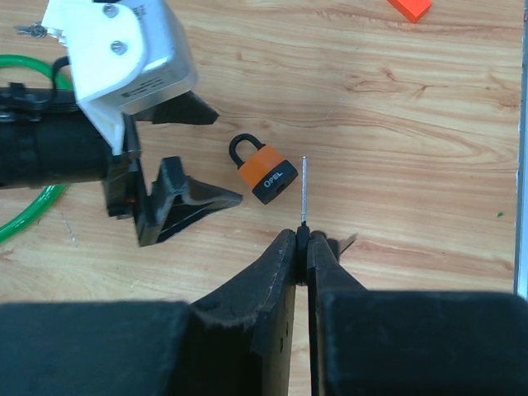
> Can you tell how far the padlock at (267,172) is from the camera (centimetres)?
Approx. 33.9 centimetres
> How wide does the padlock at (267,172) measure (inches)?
Approx. 1.6 inches
